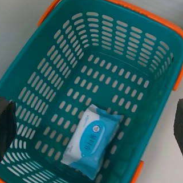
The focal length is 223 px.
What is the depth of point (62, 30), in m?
0.457
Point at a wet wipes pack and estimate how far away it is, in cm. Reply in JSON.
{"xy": [90, 141], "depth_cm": 47.7}
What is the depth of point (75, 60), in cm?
56.1
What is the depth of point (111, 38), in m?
0.539
